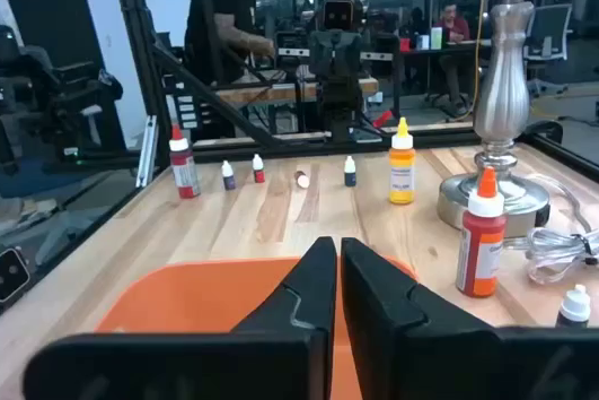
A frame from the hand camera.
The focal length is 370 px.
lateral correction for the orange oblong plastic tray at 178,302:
Left
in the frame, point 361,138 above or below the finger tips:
Above
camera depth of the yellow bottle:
491 mm
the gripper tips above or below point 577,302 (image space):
Above
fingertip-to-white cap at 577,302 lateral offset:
Right 186 mm
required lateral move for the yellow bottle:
Right
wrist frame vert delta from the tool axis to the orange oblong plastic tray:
Down 119 mm
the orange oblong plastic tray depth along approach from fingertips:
137 mm
